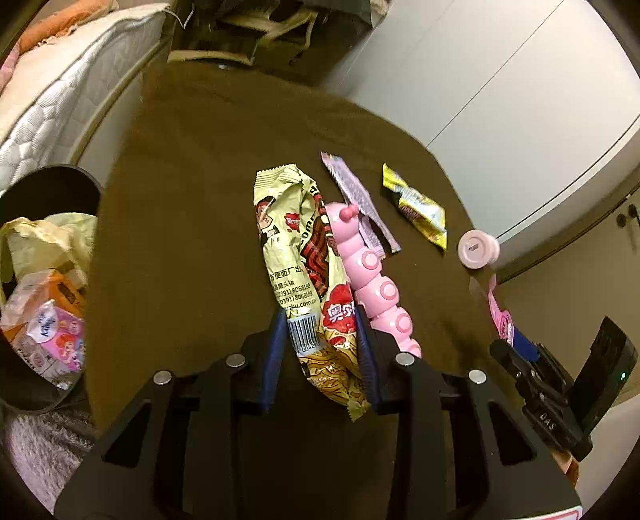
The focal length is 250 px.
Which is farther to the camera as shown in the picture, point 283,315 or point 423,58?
point 423,58

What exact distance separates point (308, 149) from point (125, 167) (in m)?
0.171

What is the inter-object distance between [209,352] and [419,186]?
34.1 cm

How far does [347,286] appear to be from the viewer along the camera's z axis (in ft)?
0.372

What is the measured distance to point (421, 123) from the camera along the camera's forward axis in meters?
0.697

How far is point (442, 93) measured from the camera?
59.4cm

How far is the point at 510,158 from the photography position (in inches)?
17.39

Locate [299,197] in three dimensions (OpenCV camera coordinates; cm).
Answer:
(-1.0, -3.1, 12.8)

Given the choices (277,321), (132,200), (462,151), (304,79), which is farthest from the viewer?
(304,79)

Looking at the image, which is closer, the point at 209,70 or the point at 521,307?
the point at 209,70

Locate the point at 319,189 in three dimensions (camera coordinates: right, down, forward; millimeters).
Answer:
(2, -57, 211)

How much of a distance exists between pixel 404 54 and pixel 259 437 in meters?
1.151

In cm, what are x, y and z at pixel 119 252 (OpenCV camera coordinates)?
(-11.4, -0.2, 10.7)

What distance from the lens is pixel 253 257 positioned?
0.493ft

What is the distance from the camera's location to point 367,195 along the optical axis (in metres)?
0.231

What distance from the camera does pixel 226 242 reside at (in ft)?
0.477

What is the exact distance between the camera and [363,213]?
8.56 inches

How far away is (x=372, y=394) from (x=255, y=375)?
0.128ft

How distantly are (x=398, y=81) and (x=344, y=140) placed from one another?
78.9 cm

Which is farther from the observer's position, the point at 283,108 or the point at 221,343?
the point at 283,108

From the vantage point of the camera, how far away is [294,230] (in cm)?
12.0

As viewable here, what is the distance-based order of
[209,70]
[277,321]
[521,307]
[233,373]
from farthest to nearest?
[521,307]
[209,70]
[277,321]
[233,373]

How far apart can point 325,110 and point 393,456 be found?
0.382 m
